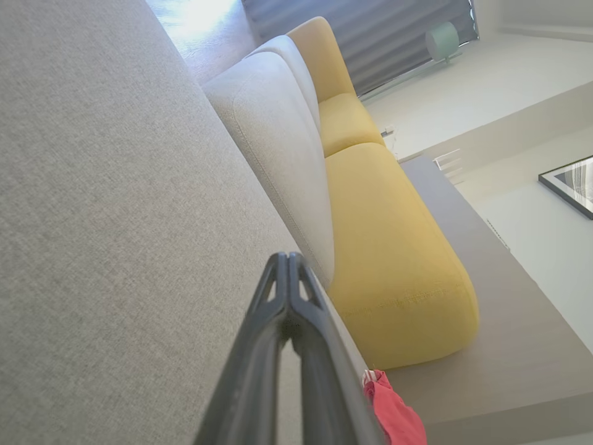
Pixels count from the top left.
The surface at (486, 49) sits 292.1 centimeters from the camera.
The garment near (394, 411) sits 47.8 centimeters from the camera.
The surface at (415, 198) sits 112.7 centimeters from the camera.
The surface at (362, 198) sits 121.3 centimeters from the camera.
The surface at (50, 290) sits 13.1 centimeters from the camera.
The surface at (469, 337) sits 83.3 centimeters from the camera.
